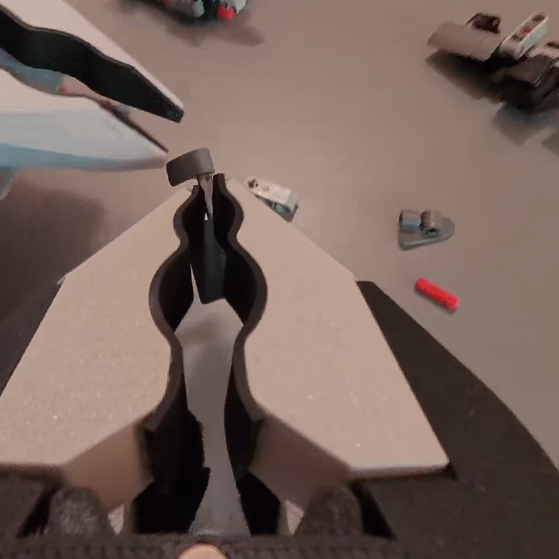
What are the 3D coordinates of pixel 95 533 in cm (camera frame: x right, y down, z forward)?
(-2.1, 2.8, 5.6)

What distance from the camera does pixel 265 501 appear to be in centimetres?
16.9

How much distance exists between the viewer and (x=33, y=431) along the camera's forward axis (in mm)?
65

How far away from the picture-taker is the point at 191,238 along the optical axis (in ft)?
0.411

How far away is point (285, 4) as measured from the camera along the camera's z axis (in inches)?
10.59

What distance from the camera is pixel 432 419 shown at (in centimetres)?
7.6

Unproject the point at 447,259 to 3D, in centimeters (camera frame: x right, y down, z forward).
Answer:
(6.4, -1.0, 20.8)

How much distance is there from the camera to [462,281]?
204 mm

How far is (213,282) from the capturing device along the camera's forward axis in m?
0.141

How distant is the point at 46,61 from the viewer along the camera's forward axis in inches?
5.42

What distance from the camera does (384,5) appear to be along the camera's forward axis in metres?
0.269
